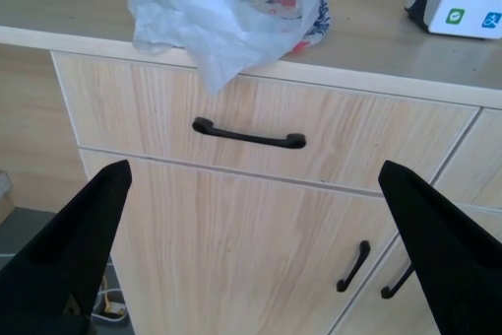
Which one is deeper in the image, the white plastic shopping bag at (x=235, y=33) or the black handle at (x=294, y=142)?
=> I'd go with the black handle.
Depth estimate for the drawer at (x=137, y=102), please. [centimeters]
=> I'd estimate 36.4 centimeters.
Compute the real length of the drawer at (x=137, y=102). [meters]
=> Probably 0.432 meters.
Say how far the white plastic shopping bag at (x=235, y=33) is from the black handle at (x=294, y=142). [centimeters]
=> ~13.1 centimeters
